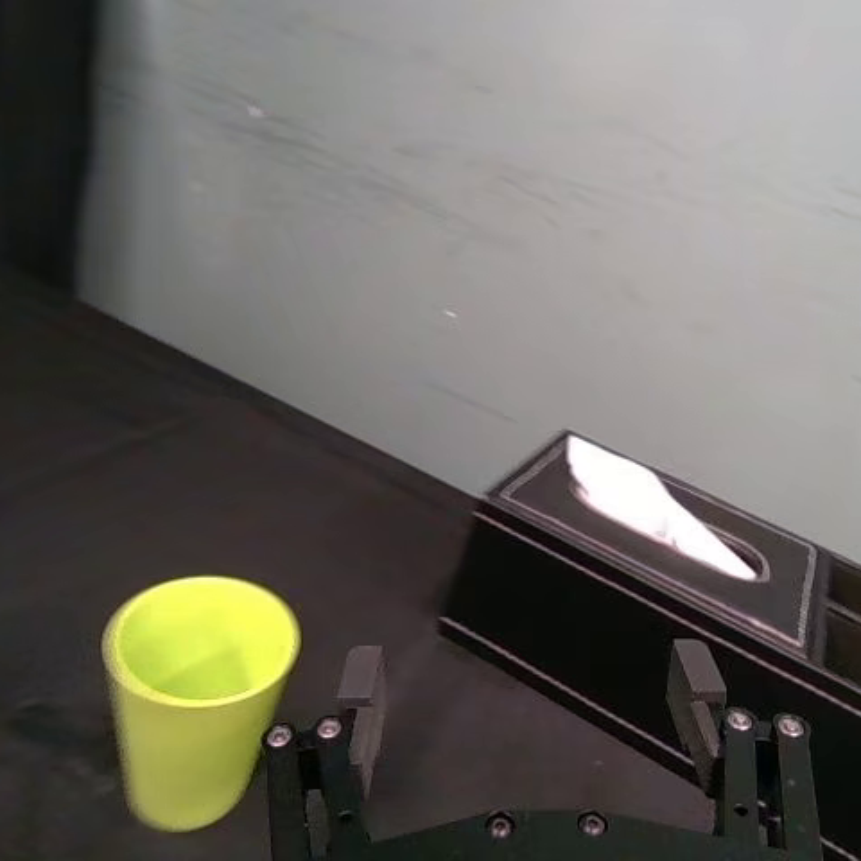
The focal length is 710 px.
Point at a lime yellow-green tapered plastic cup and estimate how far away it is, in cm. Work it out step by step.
Location: (201, 650)
Edges: (190, 577), (228, 809)
Size in the image = √((228 − 190)² + (809 − 577)²) = 235 px
Actual size ≈ 9.3 cm
Distance from the camera = focal length × actual size ÷ size in the image = 710 × 9.3 ÷ 235 = 28.1 cm
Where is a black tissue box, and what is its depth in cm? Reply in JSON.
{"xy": [576, 601], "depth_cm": 35.6}
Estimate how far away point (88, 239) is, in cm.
101.8
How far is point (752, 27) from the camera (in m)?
0.589
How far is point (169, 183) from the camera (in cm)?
92.3
